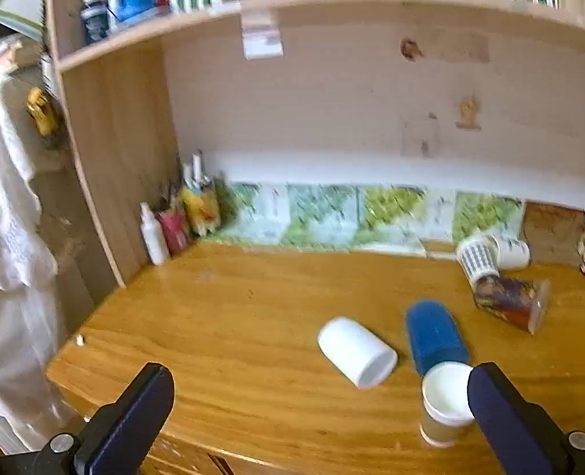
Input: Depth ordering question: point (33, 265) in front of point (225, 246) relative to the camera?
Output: yes
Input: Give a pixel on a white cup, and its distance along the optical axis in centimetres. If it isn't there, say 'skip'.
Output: (356, 352), 41.7 cm
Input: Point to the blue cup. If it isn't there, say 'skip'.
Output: (433, 335)
